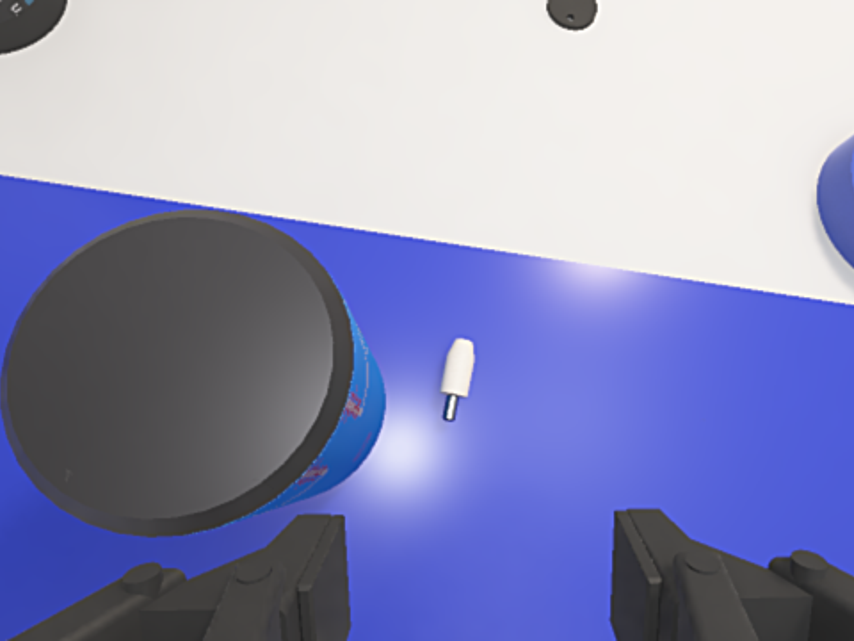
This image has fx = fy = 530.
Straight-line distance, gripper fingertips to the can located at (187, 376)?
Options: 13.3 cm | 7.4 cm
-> 7.4 cm
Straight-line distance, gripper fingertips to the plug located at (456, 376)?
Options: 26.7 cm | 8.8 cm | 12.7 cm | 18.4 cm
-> 12.7 cm
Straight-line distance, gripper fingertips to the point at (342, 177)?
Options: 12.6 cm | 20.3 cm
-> 20.3 cm
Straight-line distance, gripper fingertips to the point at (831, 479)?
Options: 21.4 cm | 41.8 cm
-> 21.4 cm
